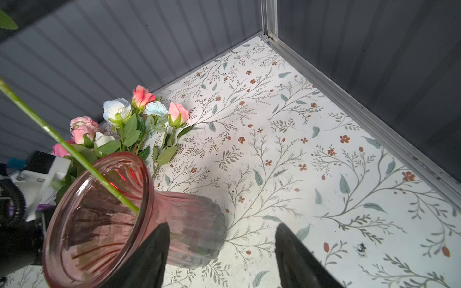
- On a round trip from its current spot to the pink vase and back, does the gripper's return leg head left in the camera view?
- no
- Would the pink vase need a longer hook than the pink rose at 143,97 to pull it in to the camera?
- no
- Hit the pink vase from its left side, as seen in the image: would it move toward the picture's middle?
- yes
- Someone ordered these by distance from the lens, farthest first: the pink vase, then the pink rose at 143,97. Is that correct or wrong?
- wrong
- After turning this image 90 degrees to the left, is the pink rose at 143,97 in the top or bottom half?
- bottom
